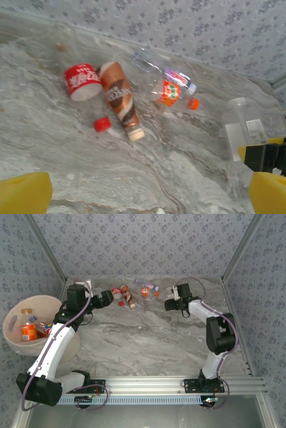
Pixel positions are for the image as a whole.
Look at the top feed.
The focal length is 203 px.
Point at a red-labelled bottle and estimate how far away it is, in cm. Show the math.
Pixel: (83, 81)
Edges: (66, 83), (94, 70)
Apparent size = sqrt((94 - 66)**2 + (83 - 70)**2) = 31 px
Physical size ~ 5.7 cm
Depth = focal length * physical size / apparent size = 203 * 5.7 / 31 = 37.3 cm
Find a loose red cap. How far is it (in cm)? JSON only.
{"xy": [102, 124], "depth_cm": 36.2}
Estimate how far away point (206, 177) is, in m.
0.46
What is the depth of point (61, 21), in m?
0.50
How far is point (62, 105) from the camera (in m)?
0.39
